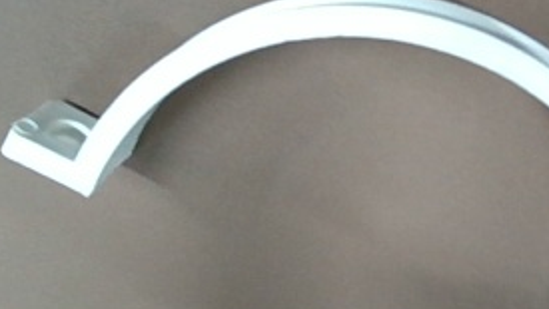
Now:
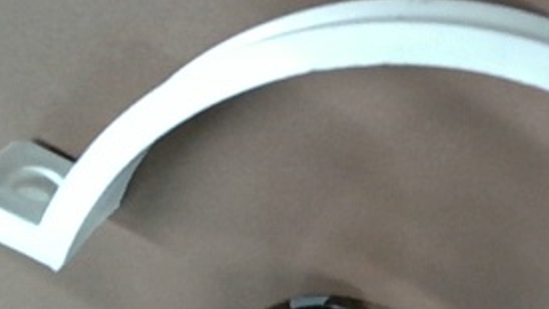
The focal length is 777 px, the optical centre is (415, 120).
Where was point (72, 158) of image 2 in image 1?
[96, 115]
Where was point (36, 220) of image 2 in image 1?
[72, 158]
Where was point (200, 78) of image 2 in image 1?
[200, 48]
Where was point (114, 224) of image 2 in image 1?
[127, 168]
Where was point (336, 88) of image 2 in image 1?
[304, 59]
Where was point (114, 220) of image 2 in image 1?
[127, 164]
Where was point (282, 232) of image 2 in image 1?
[261, 174]
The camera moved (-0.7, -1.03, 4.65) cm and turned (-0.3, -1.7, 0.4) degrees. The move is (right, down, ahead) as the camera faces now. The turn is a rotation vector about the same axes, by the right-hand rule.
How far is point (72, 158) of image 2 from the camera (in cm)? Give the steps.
In image 1: (96, 115)
Lens distortion: small
Corrected for the turn = (96, 115) rotated by (0.3, 1.7, -0.4) degrees = (123, 113)
Disparity in x = 123 - 72 = 51 px
Pixels from centre = 123 - 415 = -292 px
Depth = (focal length · move right - pixels from centre · move ahead) / disparity = (777 · (-0.7) - (-292) · 4.65) / 51 = (-543.9 - (-1357.8)) / 51 = 813.9 / 51 = 16.0 cm
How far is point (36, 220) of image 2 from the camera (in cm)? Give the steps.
In image 1: (72, 158)
Lens distortion: small
Corrected for the turn = (72, 158) rotated by (0.3, 1.7, -0.4) degrees = (100, 156)
Disparity in x = 100 - 36 = 64 px
Pixels from centre = 100 - 415 = -315 px
Depth = (focal length · move right - pixels from centre · move ahead) / disparity = (777 · (-0.7) - (-315) · 4.65) / 64 = (-543.9 - (-1464.75)) / 64 = 920.85 / 64 = 14.4 cm
